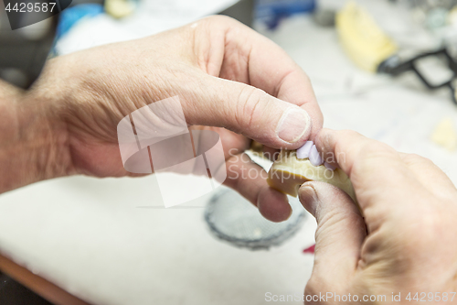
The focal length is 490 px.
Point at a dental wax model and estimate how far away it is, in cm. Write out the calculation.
Pixel: (305, 171)
Edge pixels: (271, 167), (348, 177)
Size in the image = √((348 − 271)² + (177 − 167)²) = 78 px
True size ≈ 4.0 cm
Depth = focal length × true size / size in the image = 490 × 4.0 / 78 = 25.1 cm
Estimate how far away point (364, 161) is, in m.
0.20
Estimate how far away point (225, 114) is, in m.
0.24
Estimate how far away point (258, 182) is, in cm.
30.6
